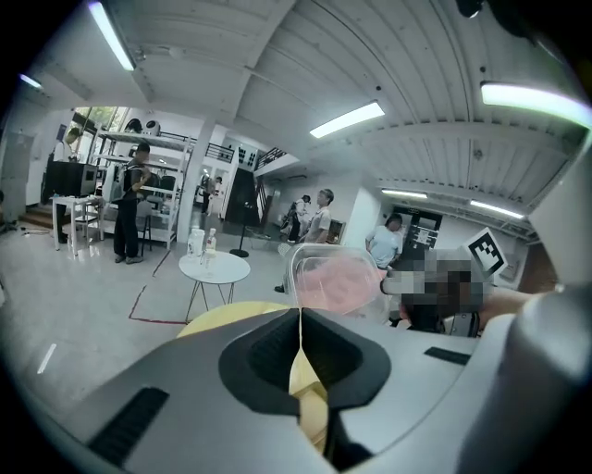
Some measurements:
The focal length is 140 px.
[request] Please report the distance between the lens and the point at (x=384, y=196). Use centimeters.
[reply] 414.4 centimeters
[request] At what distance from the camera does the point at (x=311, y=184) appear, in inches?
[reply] 178.5 inches
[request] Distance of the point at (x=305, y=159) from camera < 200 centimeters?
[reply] No
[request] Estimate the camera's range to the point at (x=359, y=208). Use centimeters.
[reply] 361.6 centimeters
